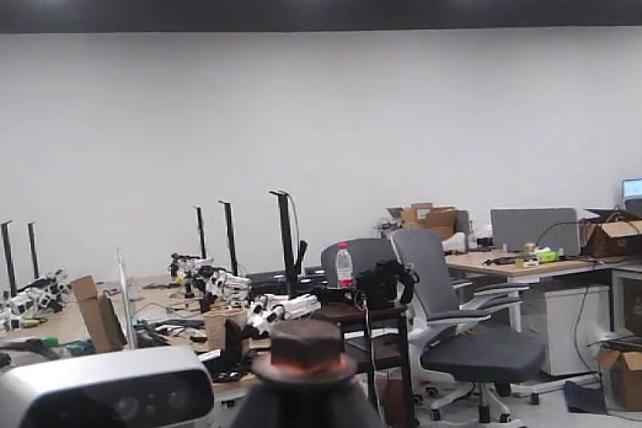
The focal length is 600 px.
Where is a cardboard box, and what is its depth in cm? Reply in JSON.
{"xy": [603, 239], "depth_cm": 350.1}
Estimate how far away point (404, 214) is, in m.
4.972
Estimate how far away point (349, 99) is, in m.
4.825
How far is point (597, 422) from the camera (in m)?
3.047
